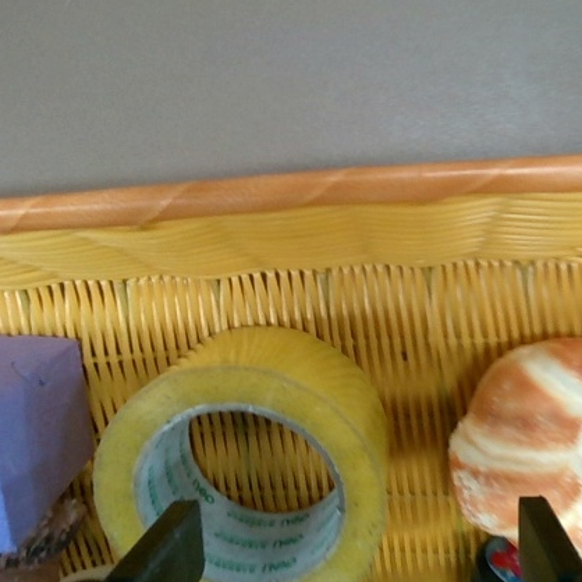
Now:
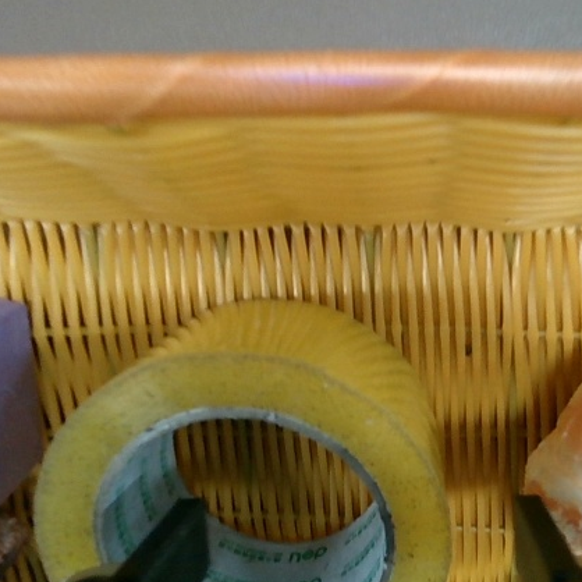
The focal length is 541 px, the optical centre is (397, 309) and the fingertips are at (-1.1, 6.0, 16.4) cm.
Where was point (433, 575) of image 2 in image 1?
[374, 519]
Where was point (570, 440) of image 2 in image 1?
[474, 418]
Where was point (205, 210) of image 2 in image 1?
[201, 266]
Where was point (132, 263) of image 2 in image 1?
[152, 306]
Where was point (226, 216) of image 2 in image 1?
[217, 269]
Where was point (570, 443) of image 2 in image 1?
[474, 420]
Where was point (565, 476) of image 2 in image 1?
[472, 444]
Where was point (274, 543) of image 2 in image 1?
[269, 513]
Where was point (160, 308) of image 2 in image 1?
[174, 337]
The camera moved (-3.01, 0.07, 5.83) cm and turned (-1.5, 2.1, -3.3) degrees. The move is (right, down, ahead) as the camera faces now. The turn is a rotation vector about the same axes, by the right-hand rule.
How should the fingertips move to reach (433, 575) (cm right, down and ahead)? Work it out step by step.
In image 1: (374, 519)
Lens distortion: small
Corrected for the turn = (374, 519) rotated by (1.5, -2.1, 3.3) degrees = (343, 501)
Shift in x = 343 - 433 = -90 px
Pixels from centre = 343 - 397 = -54 px
Depth = (focal length × move right - pixels from centre × move ahead) / shift = (541 × (-3.01) - (-54) × 5.83) / (-90) = (-1628.41 - (-314.82)) / (-90) = -1313.59 / (-90) = 14.6 cm
Right of the camera = (x - centre x) × depth / focal length = (433 - 397) × 14.6 / 541 = 1.0 cm
Down from the camera = (y - centre y) × depth / focal length = (575 - 309) × 14.6 / 541 = 7.2 cm
Offset = (right, down, depth) - fingertips = (1.0, 7.2, 14.6) - (-1.1, 6.0, 16.4) = (2.1, 1.2, -1.8) cm
Between the fingers? maybe
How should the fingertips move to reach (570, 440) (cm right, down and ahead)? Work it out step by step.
In image 1: (474, 418)
Lens distortion: small
Corrected for the turn = (474, 418) rotated by (1.5, -2.1, 3.3) degrees = (448, 407)
Shift in x = 448 - 570 = -122 px
Pixels from centre = 448 - 397 = 51 px
Depth = (focal length × move right - pixels from centre × move ahead) / shift = (541 × (-3.01) - 51 × 5.83) / (-122) = (-1628.41 - 297.33) / (-122) = -1925.74 / (-122) = 15.8 cm
Right of the camera = (x - centre x) × depth / focal length = (570 - 397) × 15.8 / 541 = 5.1 cm
Down from the camera = (y - centre y) × depth / focal length = (440 - 309) × 15.8 / 541 = 3.8 cm
Offset = (right, down, depth) - fingertips = (5.1, 3.8, 15.8) - (-1.1, 6.0, 16.4) = (6.2, -2.2, -0.6) cm
Between the fingers? no
